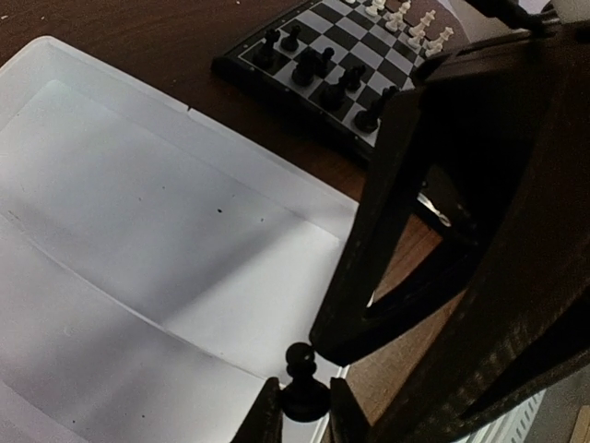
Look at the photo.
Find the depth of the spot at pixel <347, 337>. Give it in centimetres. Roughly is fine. 8 centimetres
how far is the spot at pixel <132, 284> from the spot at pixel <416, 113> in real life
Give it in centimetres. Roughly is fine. 15 centimetres
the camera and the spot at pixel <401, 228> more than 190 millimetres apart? nope
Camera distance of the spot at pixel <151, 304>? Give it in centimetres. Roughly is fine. 15 centimetres
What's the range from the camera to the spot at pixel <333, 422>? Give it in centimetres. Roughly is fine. 7 centimetres
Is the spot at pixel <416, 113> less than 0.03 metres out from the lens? nope
